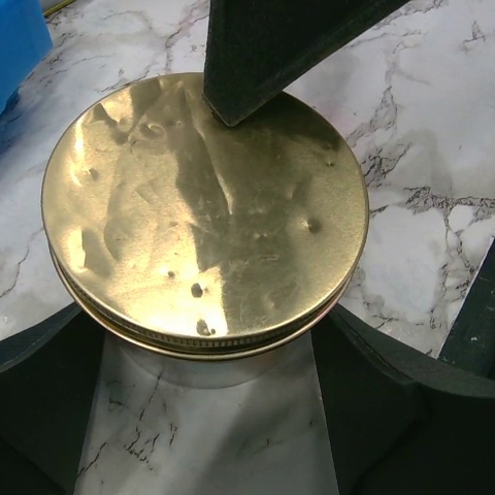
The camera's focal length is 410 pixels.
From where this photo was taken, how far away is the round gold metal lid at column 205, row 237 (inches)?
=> ~3.7 in.
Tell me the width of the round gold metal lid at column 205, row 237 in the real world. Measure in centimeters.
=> ~7.7 cm.
